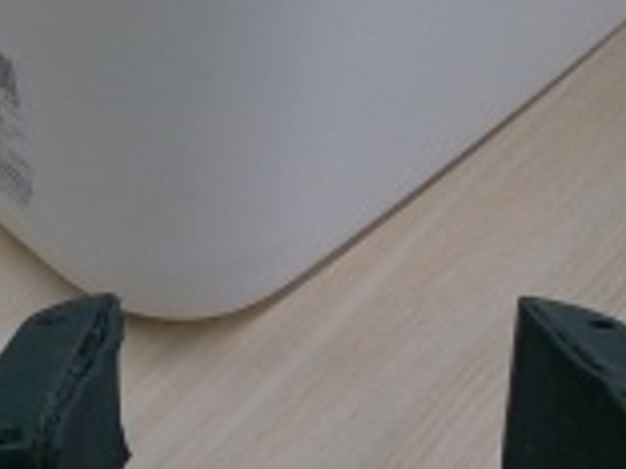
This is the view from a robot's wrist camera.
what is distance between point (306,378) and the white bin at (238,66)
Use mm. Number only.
75
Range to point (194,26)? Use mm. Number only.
118
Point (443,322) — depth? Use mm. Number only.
192
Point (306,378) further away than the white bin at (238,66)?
Yes
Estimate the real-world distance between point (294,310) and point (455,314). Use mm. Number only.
36
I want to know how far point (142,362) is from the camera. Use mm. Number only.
173
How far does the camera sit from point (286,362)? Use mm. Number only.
178
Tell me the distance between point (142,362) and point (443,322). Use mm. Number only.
66
